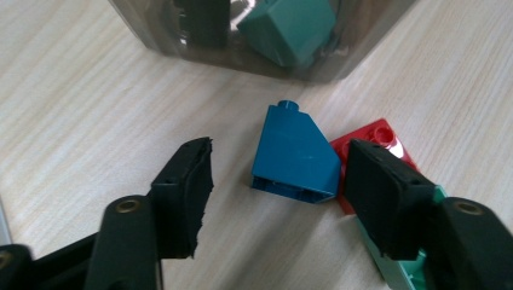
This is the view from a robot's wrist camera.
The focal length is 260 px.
Q: Sorting by position in the frame with the lowest in the image listed first, which of the teal brick at x=404, y=270 or the red brick at x=376, y=135 comes first?
A) the teal brick
B) the red brick
A: A
Q: If a bug swapped left and right in a detector, which object would it wrongly call the right one, the teal brick at x=404, y=270 or the blue sloped brick at x=297, y=152?
A) the blue sloped brick
B) the teal brick
A: A
Q: If the blue sloped brick at x=297, y=152 were moved to the other side of the teal brick at x=404, y=270, which way would it travel in the picture, right or left?
A) right
B) left
A: A
